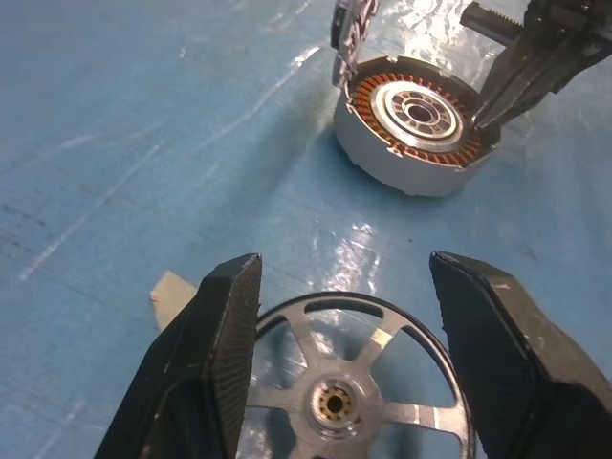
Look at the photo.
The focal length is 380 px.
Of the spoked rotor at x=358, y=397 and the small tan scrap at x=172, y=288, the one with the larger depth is the small tan scrap.
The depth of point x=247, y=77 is 24.1 cm.
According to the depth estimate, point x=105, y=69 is 21.4 cm from the camera.
